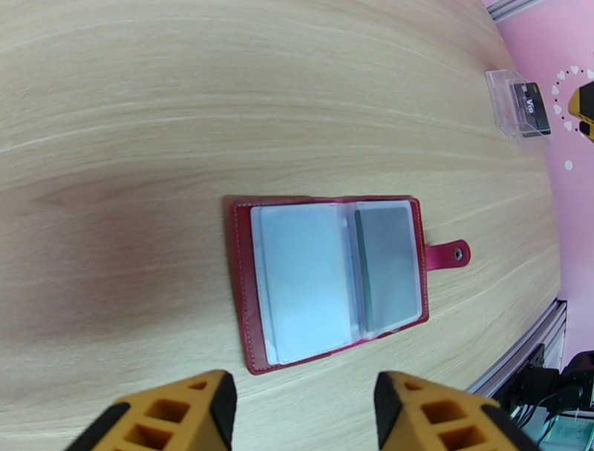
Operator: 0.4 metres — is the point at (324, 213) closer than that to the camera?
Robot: yes
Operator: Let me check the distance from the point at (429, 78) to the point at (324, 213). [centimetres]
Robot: approx 22.1 centimetres
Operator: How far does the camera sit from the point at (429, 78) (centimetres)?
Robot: Somewhere near 28.9 centimetres.
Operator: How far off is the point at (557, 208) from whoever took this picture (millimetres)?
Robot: Roughly 499 millimetres.
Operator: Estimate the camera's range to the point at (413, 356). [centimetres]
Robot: The depth is 23.8 centimetres.
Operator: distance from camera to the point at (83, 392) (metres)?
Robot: About 0.127 metres.
